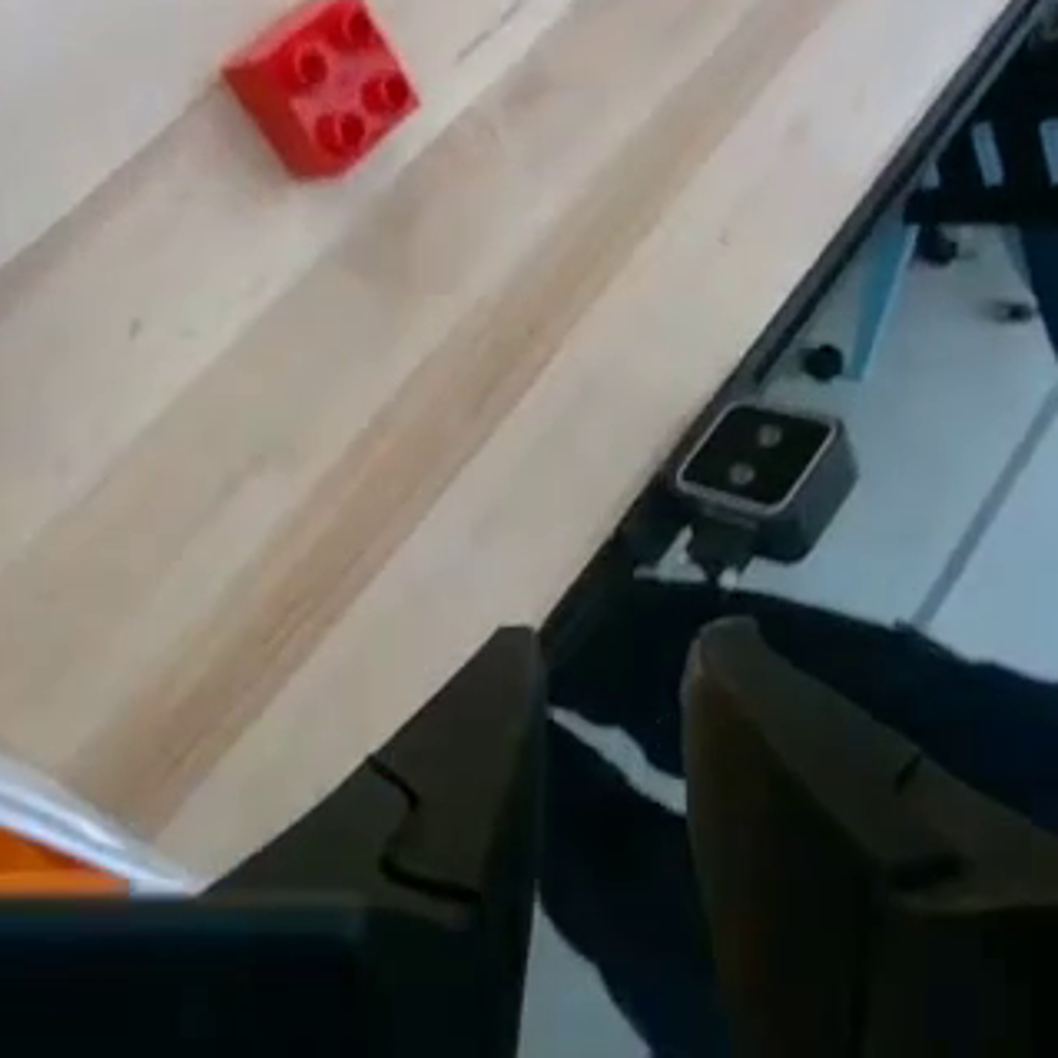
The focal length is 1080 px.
Q1. Is the width of the red block at <320, 84> shorter than 0.075 m?
A1. Yep

Q2. which way must the red block at <320, 84> travel sideways to end up centred in the photo?
A2. right

